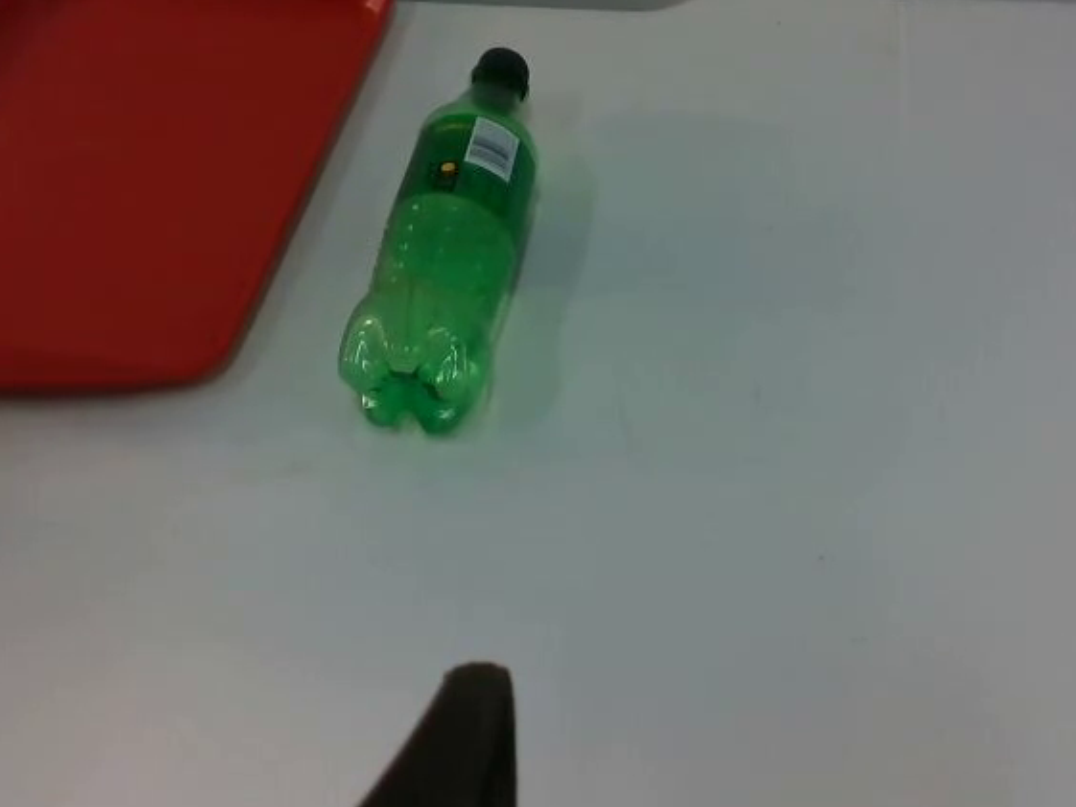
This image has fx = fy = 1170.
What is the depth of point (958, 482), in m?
0.482
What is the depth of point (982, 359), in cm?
52.5
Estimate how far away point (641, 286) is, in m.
0.564
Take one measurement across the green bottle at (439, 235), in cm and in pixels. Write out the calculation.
Physical size ≈ 6.1 cm
Edges: (389, 222), (518, 256)
Apparent size = √((518 − 389)² + (256 − 222)²) = 133 px
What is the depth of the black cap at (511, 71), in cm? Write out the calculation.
Physical size ≈ 2.7 cm
Edges: (480, 61), (529, 78)
Apparent size = √((529 − 480)² + (78 − 61)²) = 52 px
Depth = focal length × physical size ÷ apparent size = 1170 × 2.7 ÷ 52 = 60.8 cm
